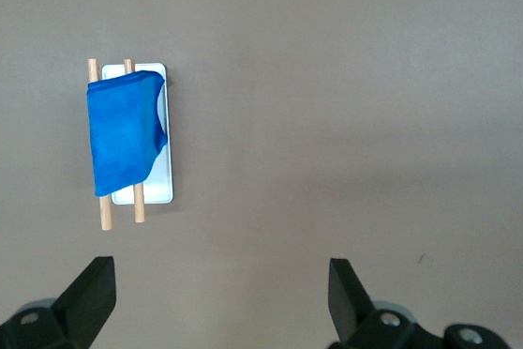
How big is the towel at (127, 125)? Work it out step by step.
Real span ≈ 15.4 cm
Opposite edges: (124, 75), (132, 184)
Apparent span = √((132 - 124)² + (184 - 75)²) = 109 px
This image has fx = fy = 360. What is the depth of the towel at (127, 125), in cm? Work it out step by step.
Distance from the camera = focal length · real span / apparent span = 360 · 15.4 / 109 = 50.9 cm
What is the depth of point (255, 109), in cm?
62.3
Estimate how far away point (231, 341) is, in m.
0.67
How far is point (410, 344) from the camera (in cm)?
9.8
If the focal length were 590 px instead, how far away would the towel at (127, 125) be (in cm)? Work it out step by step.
Distance from the camera = focal length · real span / apparent span = 590 · 15.4 / 109 = 83.4 cm
